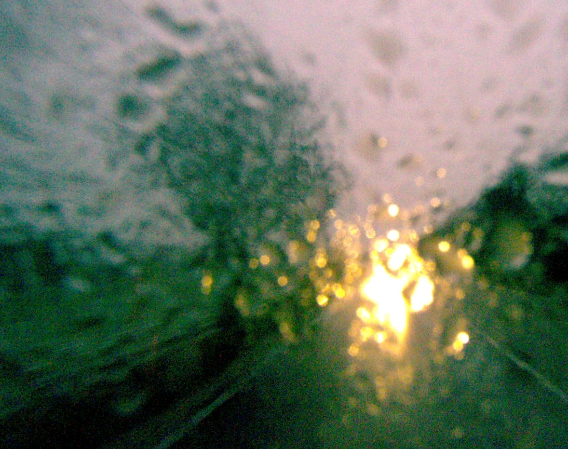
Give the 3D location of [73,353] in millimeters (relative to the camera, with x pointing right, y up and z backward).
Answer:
(-8781, -5730, -21433)

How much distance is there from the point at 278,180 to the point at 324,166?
15932 mm

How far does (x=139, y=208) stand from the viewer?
15.5m

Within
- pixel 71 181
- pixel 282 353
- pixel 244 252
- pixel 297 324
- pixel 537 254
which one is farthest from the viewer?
pixel 537 254

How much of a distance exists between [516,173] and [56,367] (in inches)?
1503

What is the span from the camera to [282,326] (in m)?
11.7

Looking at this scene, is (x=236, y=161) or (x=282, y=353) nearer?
(x=282, y=353)

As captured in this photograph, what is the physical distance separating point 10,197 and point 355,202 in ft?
91.5

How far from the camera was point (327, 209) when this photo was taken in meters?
37.3

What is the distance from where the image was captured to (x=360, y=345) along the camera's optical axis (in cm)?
833

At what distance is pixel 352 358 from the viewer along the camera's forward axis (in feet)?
23.8

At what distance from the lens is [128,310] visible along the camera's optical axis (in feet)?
136

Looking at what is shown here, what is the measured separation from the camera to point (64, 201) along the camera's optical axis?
28.0 ft

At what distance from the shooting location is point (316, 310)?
15635mm

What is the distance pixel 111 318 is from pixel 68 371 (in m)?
19.5

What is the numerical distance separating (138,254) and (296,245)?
33.7 meters

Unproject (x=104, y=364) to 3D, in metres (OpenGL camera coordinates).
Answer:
(-6.16, -5.14, -17.39)

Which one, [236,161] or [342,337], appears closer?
[342,337]

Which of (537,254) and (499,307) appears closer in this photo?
(499,307)

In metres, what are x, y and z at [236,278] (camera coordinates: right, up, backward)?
(-1.57, -2.11, -17.59)

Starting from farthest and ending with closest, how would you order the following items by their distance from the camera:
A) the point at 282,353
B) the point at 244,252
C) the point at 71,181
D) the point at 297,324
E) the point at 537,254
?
the point at 537,254 → the point at 244,252 → the point at 297,324 → the point at 71,181 → the point at 282,353

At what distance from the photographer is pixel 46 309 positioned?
46.2m

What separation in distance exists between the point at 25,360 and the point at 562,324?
2037 centimetres
